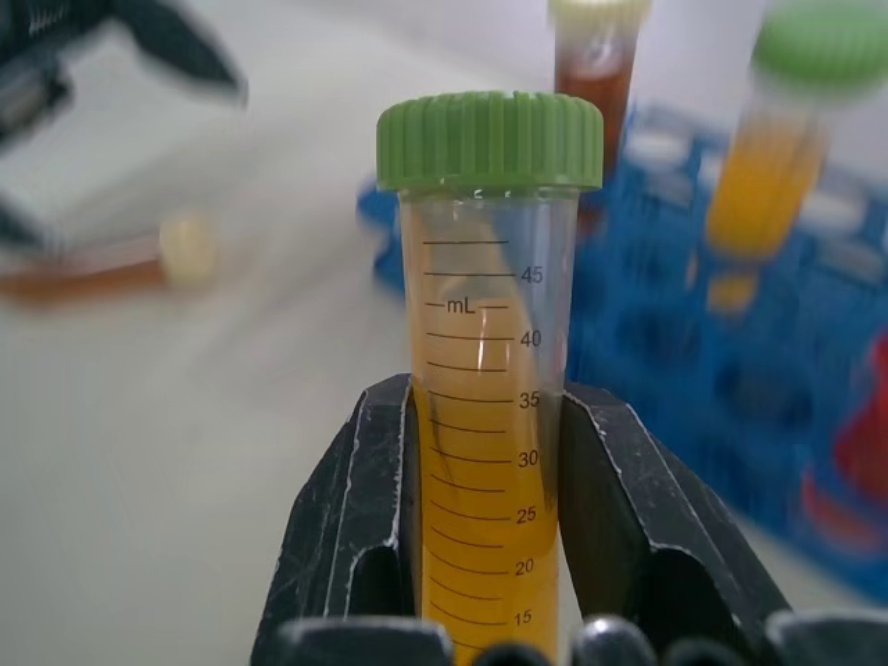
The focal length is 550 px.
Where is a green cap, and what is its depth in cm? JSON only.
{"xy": [469, 139], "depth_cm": 7.1}
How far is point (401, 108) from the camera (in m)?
0.075
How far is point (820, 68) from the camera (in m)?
0.144
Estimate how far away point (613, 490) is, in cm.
6.6
